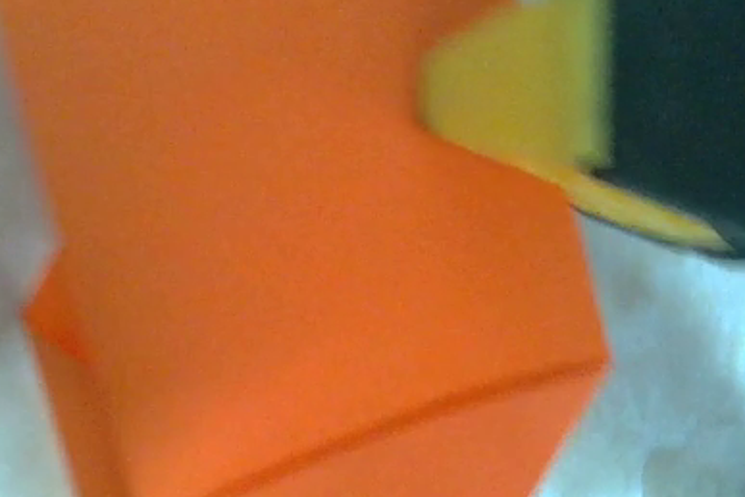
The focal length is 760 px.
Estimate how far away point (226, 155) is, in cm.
13.0
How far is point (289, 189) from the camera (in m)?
0.136
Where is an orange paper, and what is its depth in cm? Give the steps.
Position in the image: (314, 322)
Endpoints: (37, 345), (583, 263)
Apparent span = √((583 − 37)² + (345 − 263)²) = 552 px
Actual span ≈ 10.7 cm
Depth = focal length × actual span / apparent span = 760 × 10.7 / 552 = 14.7 cm
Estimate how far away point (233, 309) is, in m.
0.131
